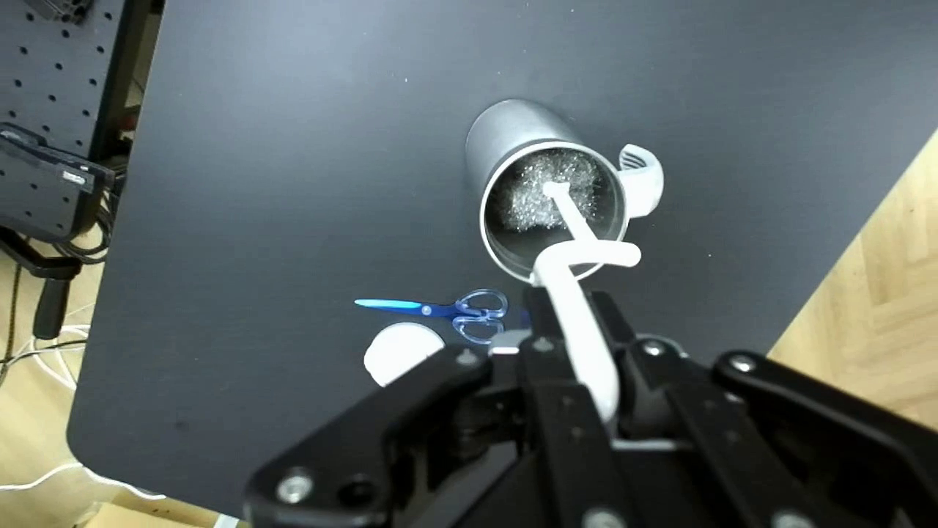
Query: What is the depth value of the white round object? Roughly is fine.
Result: The camera is 0.58 meters from the white round object.
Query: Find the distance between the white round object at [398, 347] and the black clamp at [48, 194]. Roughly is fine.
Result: About 0.37 meters.
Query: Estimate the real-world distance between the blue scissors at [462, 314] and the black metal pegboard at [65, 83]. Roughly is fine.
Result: It's about 0.43 meters.
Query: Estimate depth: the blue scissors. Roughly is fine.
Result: It's roughly 0.58 meters from the lens.
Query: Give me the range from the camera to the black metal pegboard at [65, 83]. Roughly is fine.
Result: 0.49 meters or so.
